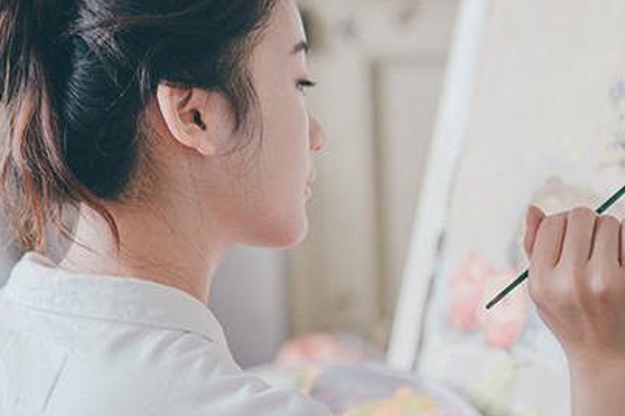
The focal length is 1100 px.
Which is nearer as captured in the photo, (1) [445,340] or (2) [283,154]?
(2) [283,154]

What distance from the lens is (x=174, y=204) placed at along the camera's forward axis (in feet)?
2.87

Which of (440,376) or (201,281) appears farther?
(440,376)

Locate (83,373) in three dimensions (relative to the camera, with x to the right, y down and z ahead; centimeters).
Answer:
(-16, 12, 76)

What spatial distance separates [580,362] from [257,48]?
0.35 metres

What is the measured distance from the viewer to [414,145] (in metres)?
2.08

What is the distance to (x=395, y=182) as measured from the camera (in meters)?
2.08

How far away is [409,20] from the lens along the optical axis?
2.03 meters

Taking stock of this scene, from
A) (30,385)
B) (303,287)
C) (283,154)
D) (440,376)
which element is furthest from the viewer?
(303,287)

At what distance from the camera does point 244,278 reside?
6.79 feet

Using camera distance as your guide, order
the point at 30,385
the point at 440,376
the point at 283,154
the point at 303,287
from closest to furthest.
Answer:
the point at 30,385 < the point at 283,154 < the point at 440,376 < the point at 303,287

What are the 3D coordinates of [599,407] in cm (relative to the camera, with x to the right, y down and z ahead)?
(22, 15, 86)

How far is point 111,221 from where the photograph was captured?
0.86 m

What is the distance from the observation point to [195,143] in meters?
0.85

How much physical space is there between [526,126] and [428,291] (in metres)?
0.23

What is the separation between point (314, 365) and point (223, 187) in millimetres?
482

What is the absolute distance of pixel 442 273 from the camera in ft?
4.32

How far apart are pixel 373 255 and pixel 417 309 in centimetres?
74

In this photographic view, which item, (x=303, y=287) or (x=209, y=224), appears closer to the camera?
(x=209, y=224)

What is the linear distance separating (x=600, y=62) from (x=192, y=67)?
517mm

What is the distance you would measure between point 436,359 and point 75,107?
2.00 ft

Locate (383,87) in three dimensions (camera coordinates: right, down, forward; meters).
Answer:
(0.13, -0.22, 2.06)

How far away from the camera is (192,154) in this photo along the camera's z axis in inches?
34.2
